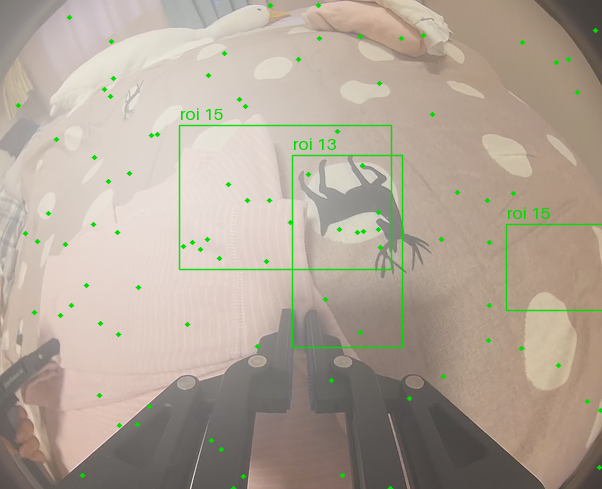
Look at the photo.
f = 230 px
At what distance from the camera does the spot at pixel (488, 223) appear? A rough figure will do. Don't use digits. thirteen centimetres
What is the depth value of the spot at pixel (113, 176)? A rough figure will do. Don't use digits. twenty-six centimetres
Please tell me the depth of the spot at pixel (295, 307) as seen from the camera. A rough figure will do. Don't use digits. eleven centimetres
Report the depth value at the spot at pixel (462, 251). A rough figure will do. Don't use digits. twelve centimetres
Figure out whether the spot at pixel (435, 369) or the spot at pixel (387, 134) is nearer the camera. the spot at pixel (435, 369)
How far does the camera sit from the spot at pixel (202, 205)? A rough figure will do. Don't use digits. fifteen centimetres
